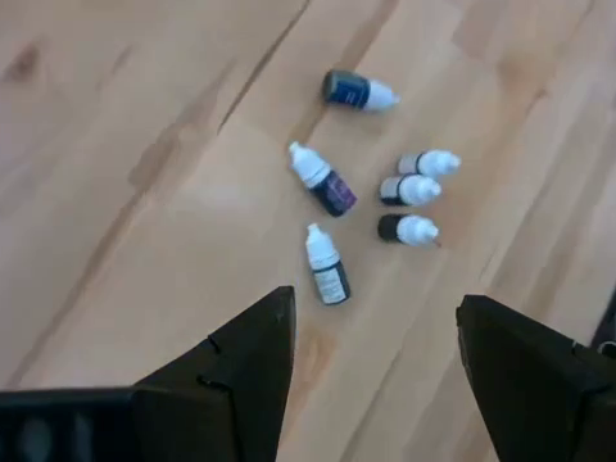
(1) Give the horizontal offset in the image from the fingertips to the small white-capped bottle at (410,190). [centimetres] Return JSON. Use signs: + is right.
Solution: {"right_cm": 2.8}
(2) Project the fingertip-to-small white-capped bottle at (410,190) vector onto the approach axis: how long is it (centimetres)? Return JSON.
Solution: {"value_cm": 14.0}
